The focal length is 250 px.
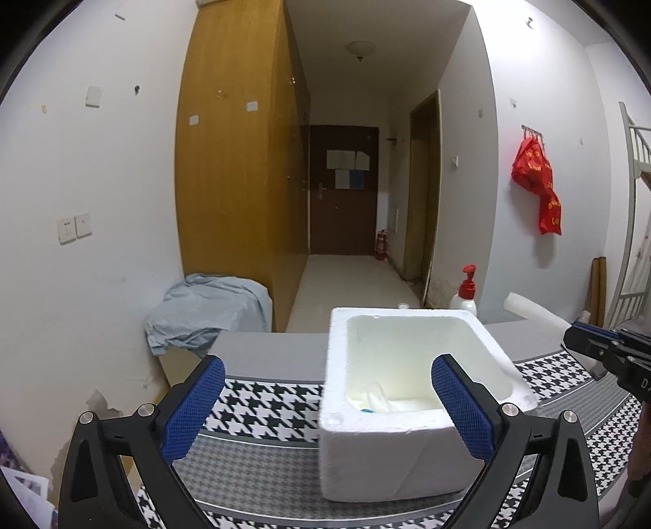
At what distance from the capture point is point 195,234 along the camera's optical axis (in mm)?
1315

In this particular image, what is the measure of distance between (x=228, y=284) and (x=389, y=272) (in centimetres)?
232.4

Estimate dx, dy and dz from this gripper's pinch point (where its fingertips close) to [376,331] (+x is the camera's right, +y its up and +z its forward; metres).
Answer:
(0.058, -0.023, 0.159)

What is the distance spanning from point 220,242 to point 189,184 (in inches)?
15.71

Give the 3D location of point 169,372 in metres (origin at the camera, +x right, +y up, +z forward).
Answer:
(-0.809, -0.459, 1.042)

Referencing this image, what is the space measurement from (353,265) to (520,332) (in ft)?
9.849

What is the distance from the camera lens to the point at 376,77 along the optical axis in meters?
2.347

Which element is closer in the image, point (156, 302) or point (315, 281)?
point (156, 302)

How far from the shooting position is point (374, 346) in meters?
0.297

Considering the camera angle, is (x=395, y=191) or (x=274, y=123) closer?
(x=274, y=123)

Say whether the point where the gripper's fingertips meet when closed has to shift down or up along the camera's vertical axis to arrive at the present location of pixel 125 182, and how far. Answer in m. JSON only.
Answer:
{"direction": "up", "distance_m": 0.487}

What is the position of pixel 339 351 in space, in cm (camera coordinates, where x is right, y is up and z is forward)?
(1.1, -6.2, 22.0)

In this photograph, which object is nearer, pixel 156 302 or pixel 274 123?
pixel 156 302

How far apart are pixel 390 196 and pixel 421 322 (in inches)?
140.08

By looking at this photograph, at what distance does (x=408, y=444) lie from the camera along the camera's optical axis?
0.458 feet

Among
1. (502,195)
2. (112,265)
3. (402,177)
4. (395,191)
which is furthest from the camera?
(395,191)

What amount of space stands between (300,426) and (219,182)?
1296 mm

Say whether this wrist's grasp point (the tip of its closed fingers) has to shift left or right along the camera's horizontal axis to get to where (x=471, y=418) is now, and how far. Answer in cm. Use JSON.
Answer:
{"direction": "right", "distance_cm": 5.1}

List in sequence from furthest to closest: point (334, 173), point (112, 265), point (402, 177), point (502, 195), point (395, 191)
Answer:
1. point (334, 173)
2. point (395, 191)
3. point (402, 177)
4. point (502, 195)
5. point (112, 265)

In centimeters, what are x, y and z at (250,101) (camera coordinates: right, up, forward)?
(-41.2, 97.8, 104.0)

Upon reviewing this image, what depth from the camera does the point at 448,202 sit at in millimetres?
1737

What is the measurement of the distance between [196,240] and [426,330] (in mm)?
1410

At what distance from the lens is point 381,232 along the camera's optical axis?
12.063 ft

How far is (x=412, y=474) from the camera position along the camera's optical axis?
0.161 meters

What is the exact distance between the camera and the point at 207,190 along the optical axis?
47.93 inches

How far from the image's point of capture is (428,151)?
233.1 centimetres

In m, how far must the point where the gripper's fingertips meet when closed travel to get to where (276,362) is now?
0.345
